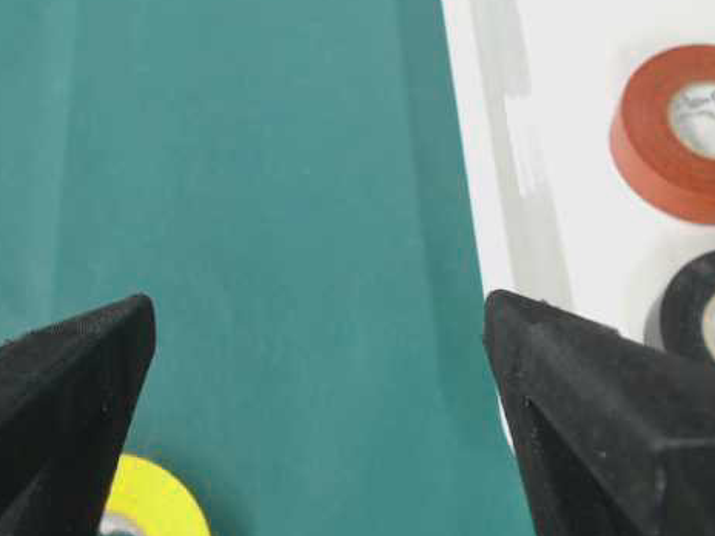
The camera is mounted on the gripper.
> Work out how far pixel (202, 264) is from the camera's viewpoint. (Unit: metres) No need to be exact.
Pixel (202, 264) sits 0.37 m from the camera.
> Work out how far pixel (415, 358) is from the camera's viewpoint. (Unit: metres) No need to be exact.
Pixel (415, 358) sits 0.36 m from the camera.
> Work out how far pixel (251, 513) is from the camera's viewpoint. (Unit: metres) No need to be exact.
Pixel (251, 513) sits 0.33 m from the camera.
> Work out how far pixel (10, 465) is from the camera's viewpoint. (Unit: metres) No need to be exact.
Pixel (10, 465) sits 0.10 m from the camera.
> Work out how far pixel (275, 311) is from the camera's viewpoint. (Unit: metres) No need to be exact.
Pixel (275, 311) sits 0.36 m from the camera.
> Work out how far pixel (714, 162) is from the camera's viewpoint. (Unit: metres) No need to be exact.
Pixel (714, 162) sits 0.38 m from the camera.
